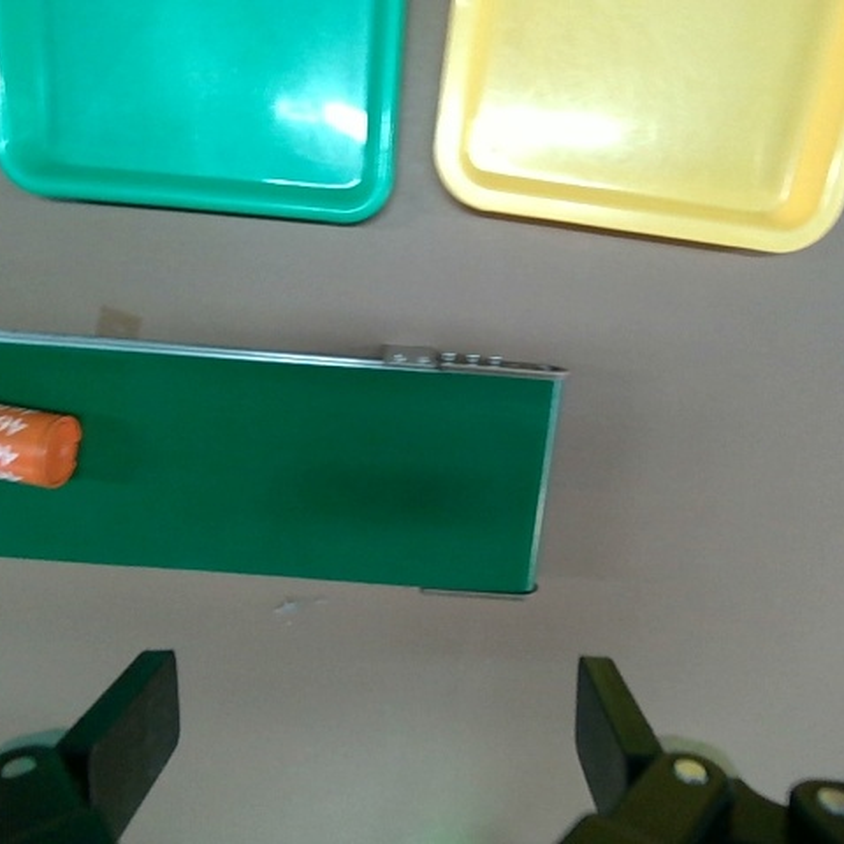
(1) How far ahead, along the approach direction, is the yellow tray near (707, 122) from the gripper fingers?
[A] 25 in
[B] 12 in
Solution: [B]
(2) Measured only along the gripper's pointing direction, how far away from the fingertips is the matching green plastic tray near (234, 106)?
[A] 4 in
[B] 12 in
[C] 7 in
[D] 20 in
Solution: [B]
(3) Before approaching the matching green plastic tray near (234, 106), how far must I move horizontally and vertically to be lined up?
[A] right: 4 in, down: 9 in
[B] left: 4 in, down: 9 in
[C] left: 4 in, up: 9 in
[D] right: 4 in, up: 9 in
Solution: [C]
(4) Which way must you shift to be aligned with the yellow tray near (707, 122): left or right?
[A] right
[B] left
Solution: [A]
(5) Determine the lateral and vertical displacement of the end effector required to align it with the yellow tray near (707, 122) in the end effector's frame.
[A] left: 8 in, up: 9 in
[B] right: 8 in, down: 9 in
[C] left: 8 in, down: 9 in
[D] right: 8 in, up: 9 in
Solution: [D]
